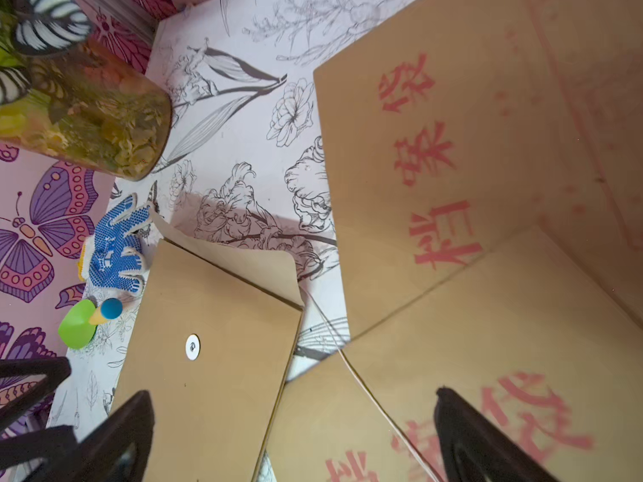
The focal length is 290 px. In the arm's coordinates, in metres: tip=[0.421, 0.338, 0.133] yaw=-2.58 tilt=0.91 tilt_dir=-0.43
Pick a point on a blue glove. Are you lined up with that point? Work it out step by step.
Blue glove: at (116, 262)
Going straight down, the gripper lands at: (398, 366)
Error right in the image ≈ -0.402 m
Error up in the image ≈ 0.106 m
Image right, in the arm's axes = (cos(yaw), sin(yaw)) = (cos(-2.58), sin(-2.58)) = (-0.846, -0.533)
Image up, in the arm's axes = (-sin(yaw), cos(yaw)) = (0.533, -0.846)
Move = error right * image right + error up * image up = -0.402 * (-0.846, -0.533) + 0.106 * (0.533, -0.846) = (0.397, 0.125) m
Target = tip + move = (0.421, 0.338) + (0.397, 0.125) = (0.818, 0.463) m
Distance to move = sqrt(0.397^2 + 0.125^2) = 0.416 m
Lined up (within 0.02 m)? 0.416 >= 0.02, so no
